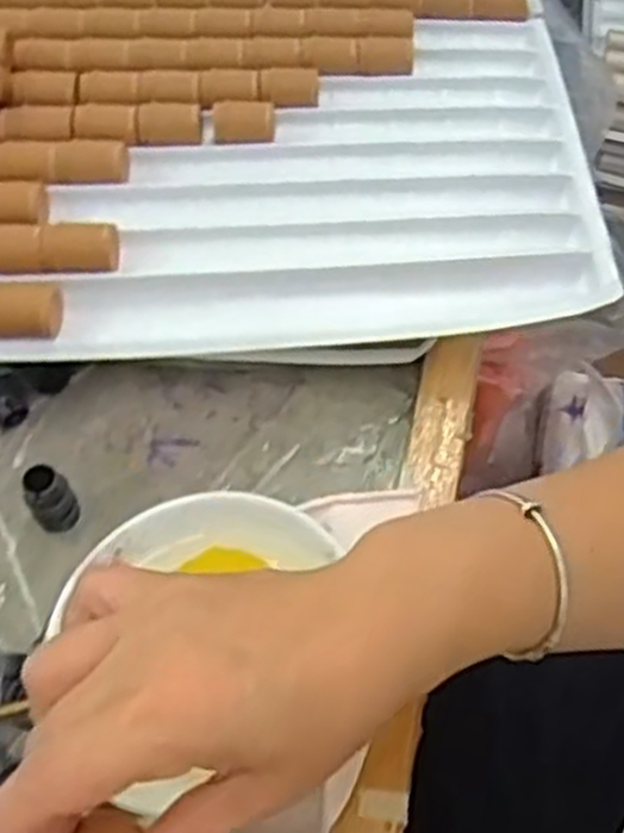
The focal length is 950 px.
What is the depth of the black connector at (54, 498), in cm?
45.2
